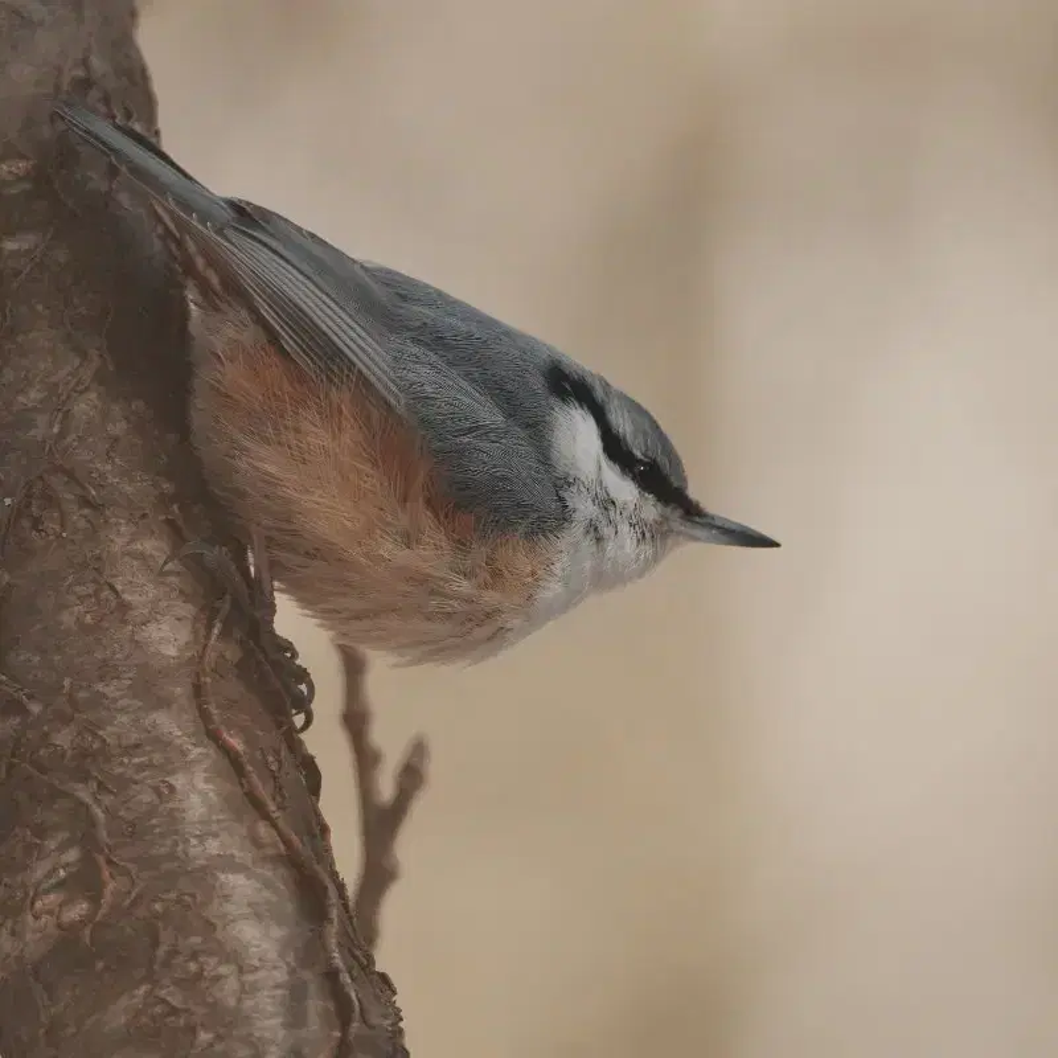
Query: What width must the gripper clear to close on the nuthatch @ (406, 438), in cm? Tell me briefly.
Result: A gripper closing on the nuthatch @ (406, 438) needs an opening of about 5.4 centimeters.
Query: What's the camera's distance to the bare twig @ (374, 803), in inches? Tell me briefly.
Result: The z-distance from the camera to the bare twig @ (374, 803) is 11.8 inches.
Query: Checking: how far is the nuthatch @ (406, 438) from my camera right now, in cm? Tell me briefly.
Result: The camera is separated from the nuthatch @ (406, 438) by 27.6 centimeters.
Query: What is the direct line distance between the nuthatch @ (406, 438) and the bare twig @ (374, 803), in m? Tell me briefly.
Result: The nuthatch @ (406, 438) and the bare twig @ (374, 803) are 0.066 meters apart.
